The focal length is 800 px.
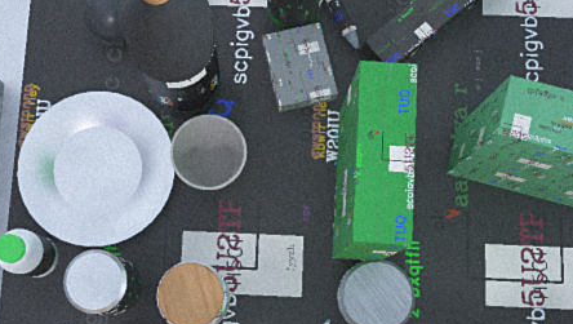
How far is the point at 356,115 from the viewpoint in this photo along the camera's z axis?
78.2 centimetres

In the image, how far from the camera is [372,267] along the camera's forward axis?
0.916 meters

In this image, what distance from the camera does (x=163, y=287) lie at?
0.814 m

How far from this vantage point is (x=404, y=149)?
30.22 inches

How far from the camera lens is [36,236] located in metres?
0.867

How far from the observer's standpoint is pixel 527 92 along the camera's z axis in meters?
0.778

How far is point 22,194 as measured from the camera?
93.7 centimetres

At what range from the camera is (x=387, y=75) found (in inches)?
30.76

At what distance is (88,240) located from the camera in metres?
0.930
